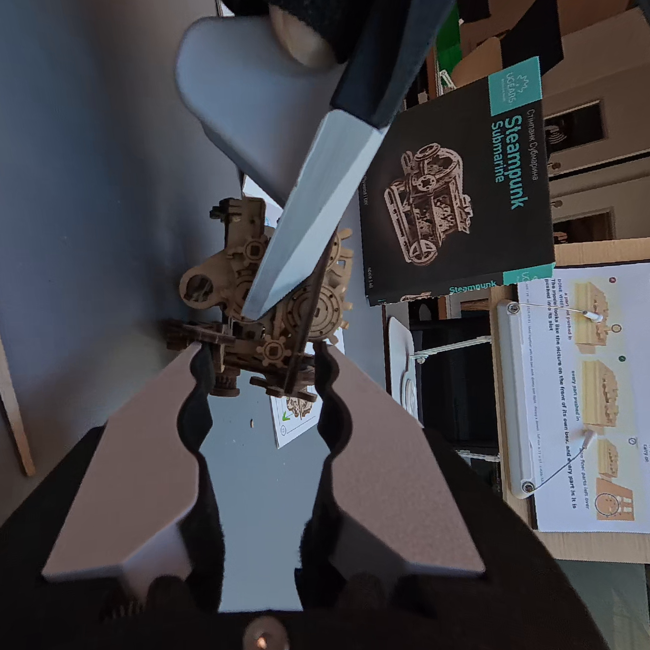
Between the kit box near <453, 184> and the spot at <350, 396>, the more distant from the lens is the kit box near <453, 184>.
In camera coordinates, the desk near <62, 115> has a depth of 0.127m.
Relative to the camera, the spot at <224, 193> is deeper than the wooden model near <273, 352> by 0.077m.
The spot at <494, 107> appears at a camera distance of 0.416m.
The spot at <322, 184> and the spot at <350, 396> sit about 0.057m from each other.
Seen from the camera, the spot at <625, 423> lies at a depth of 0.442m.
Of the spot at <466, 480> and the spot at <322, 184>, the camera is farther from the spot at <322, 184>.
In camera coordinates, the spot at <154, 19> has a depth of 0.179m.
